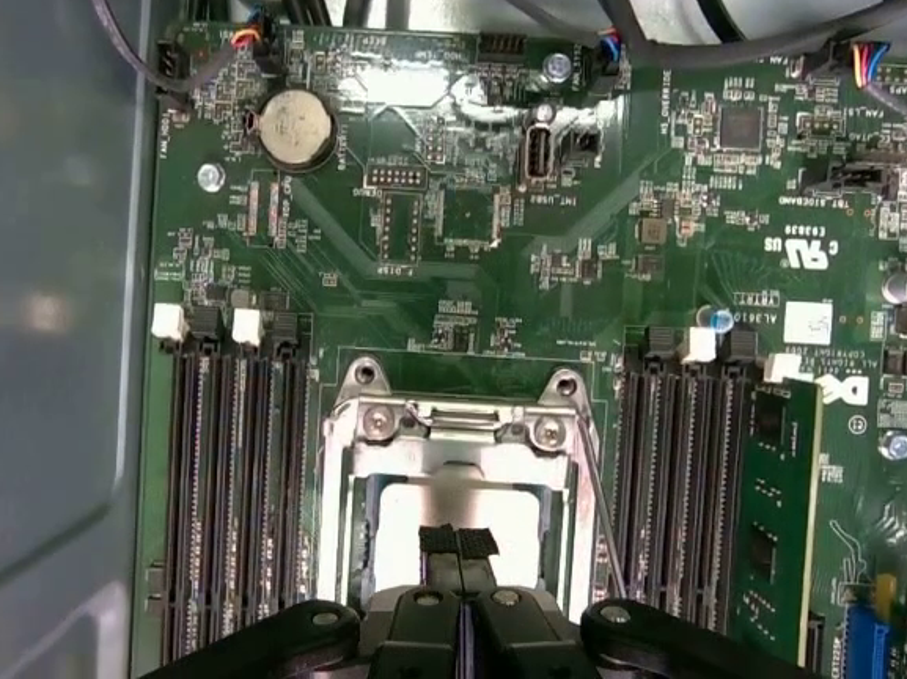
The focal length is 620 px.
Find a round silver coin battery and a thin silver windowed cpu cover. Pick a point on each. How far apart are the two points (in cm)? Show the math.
Round silver coin battery: at (294, 131), depth ≈ 16.7 cm
Thin silver windowed cpu cover: at (458, 425), depth ≈ 16.8 cm
Difference in the image plane ≈ 9.1 cm
Depth difference = 16.8 - 16.7 = 0.1 cm
Distance = √(difference in the image plane² + depth difference²) = √(9.1² + 0.1²) = 9.1 cm
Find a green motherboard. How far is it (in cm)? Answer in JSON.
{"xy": [434, 261], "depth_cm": 17.3}
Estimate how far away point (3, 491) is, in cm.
12.3
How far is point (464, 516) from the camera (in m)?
0.164
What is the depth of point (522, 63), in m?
0.172
